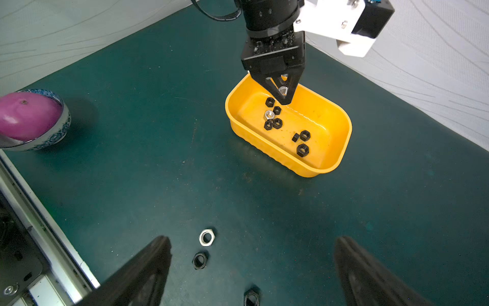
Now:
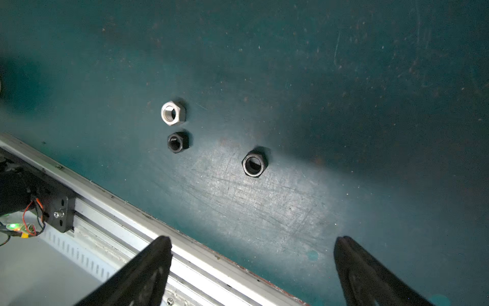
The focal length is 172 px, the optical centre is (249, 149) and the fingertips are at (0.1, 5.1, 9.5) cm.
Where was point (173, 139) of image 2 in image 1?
[198, 257]
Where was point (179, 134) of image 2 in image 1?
[204, 255]
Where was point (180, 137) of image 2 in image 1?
[204, 257]
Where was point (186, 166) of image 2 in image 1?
[195, 282]
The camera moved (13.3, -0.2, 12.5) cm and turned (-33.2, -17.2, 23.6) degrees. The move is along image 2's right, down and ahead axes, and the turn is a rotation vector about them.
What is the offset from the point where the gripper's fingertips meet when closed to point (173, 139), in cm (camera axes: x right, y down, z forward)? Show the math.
In image 1: (198, 257)
Lens distortion: small
With the camera's turn undone = (198, 257) rotated by (33.2, 17.2, -23.6) degrees = (275, 146)
Parallax in x = 275 − 173 = 102 px
Pixels from centre = 275 − 249 = 26 px
Depth = (focal length × move right − pixels from centre × move ahead) / parallax = (172 × 13.3 − 26 × 12.5) / 102 = (2287.6 − 325) / 102 = 1962.6 / 102 = 19.2 cm
Right of the camera = (x − centre x) × depth / focal length = (173 − 249) × 19.2 / 172 = -8.5 cm
Down from the camera = (y − centre y) × depth / focal length = (139 − 149) × 19.2 / 172 = -1.1 cm
Offset = (right, down, depth) − fingertips = (-8.5, -1.1, 19.2) − (0.1, 5.1, 9.5) = (-8.6, -6.2, 9.7) cm
Is that point where the fingertips would close? no
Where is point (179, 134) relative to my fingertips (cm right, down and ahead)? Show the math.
In image 1: (204, 255)
Lens distortion: small
With the camera's turn undone = (204, 255) rotated by (33.2, 17.2, -23.6) degrees = (279, 143)
Parallax in x = 279 − 179 = 100 px
Pixels from centre = 279 − 249 = 30 px
Depth = (focal length × move right − pixels from centre × move ahead) / parallax = (172 × 13.3 − 30 × 12.5) / 100 = (2287.6 − 375) / 100 = 1912.6 / 100 = 19.1 cm
Right of the camera = (x − centre x) × depth / focal length = (179 − 249) × 19.1 / 172 = -7.8 cm
Down from the camera = (y − centre y) × depth / focal length = (134 − 149) × 19.1 / 172 = -1.7 cm
Offset = (right, down, depth) − fingertips = (-7.8, -1.7, 19.1) − (0.1, 5.1, 9.5) = (-7.9, -6.8, 9.6) cm
Is that point where the fingertips would close? no
